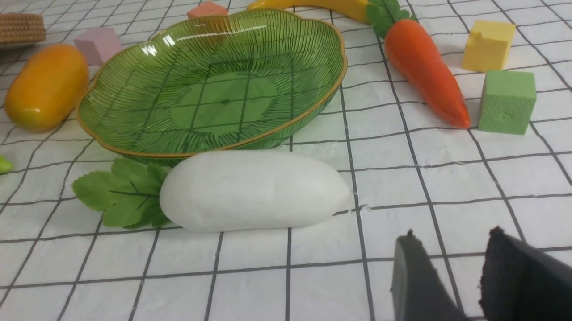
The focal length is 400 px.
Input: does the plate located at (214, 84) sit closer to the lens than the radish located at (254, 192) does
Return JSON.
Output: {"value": false}
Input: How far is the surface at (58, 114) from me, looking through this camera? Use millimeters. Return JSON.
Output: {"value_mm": 402}
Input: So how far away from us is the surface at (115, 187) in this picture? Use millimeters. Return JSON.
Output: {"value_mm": 279}
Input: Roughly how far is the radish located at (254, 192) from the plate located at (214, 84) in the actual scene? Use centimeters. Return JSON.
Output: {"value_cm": 22}
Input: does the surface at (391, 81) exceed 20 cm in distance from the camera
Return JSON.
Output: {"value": true}
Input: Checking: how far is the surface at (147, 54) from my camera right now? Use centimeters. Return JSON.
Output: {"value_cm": 45}
